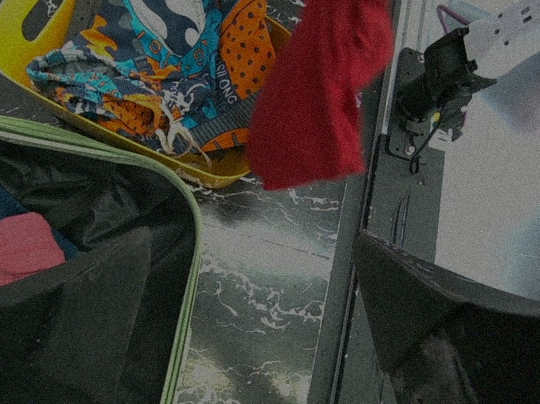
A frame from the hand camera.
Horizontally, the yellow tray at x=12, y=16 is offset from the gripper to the left.
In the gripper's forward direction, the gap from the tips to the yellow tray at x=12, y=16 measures 11.5 inches.
